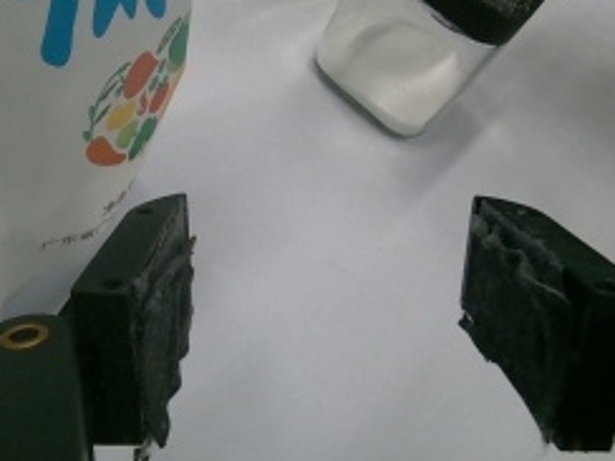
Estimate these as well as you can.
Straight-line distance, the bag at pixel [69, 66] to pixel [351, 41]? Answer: 179 millimetres
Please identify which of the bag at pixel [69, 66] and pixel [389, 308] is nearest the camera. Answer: the bag at pixel [69, 66]
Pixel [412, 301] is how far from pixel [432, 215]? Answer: 51 millimetres
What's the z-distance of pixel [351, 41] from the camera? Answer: 262 millimetres
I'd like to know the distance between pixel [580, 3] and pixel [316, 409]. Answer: 426 millimetres
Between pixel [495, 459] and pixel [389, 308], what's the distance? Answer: 68 millimetres
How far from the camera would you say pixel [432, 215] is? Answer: 264 millimetres
